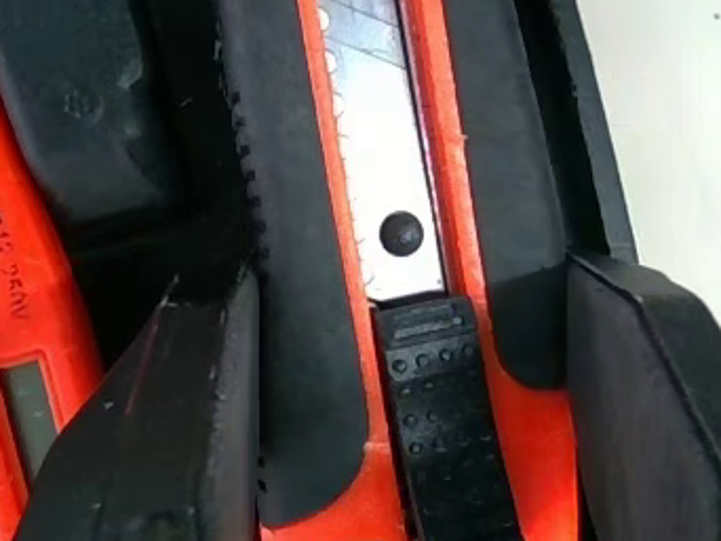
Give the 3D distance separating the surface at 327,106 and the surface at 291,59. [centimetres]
0.7 centimeters
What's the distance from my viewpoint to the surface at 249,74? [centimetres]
9.6 centimeters
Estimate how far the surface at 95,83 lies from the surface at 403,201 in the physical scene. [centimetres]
3.9 centimeters
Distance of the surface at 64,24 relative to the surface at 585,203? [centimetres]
6.5 centimeters
